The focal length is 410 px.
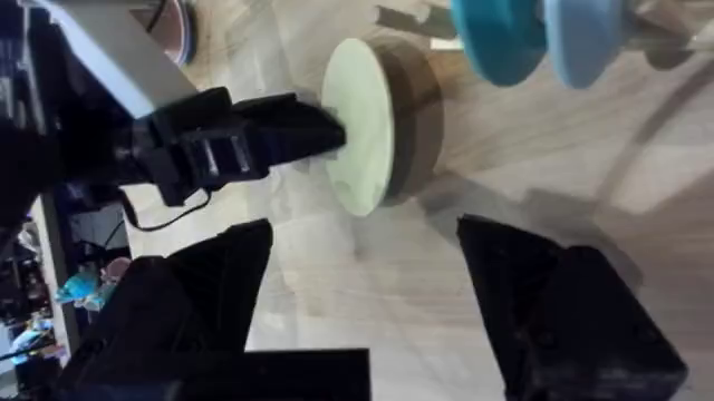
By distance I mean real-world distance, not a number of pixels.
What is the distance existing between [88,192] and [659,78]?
38.8 centimetres

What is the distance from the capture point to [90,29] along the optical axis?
285mm

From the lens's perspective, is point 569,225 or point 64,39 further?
point 64,39

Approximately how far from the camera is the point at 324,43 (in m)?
0.31

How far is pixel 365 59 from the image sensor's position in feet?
0.81

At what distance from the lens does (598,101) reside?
179 mm

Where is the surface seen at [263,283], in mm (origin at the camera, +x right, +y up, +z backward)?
(-107, -97, -444)

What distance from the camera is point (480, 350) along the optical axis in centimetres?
24.4

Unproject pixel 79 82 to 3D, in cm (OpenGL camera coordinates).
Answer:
(-21.1, 8.4, -30.5)

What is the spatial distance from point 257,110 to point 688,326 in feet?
0.94

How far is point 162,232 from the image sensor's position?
70.5 cm

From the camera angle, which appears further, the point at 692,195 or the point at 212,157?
the point at 212,157

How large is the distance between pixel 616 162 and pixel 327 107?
0.20m

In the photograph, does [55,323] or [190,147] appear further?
[55,323]

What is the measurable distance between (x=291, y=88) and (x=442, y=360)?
247mm

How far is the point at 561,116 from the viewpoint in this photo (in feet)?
0.63

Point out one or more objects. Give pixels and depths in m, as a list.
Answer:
- turquoise plate (499, 40): 0.116 m

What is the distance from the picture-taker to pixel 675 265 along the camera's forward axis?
0.546 feet
